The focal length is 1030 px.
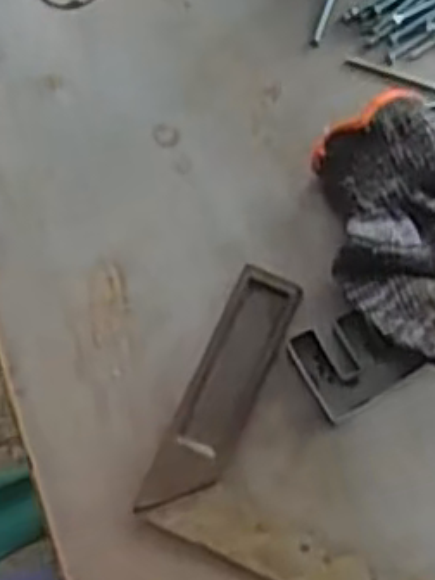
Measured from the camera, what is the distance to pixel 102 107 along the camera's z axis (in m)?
0.479

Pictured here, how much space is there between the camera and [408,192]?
0.428m

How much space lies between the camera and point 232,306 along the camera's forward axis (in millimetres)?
451

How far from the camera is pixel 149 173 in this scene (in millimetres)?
471

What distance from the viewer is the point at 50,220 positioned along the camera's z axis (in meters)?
0.473

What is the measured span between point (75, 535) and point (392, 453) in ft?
0.443

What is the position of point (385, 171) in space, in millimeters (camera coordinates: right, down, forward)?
(72, -50, 433)

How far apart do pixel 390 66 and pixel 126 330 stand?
171 mm

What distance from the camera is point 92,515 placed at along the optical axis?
0.439 meters

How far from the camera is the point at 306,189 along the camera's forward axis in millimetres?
457

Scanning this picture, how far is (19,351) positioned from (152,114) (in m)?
0.122

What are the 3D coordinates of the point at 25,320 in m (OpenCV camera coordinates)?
(-0.085, 0.013, 0.461)

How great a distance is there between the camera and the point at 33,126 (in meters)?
0.480

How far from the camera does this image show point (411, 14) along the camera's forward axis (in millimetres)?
468

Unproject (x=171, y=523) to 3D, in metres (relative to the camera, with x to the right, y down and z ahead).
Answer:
(-0.018, 0.094, 0.435)

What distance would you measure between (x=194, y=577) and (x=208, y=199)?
160 mm

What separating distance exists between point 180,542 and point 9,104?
21.2cm

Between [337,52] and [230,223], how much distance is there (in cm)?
9.6
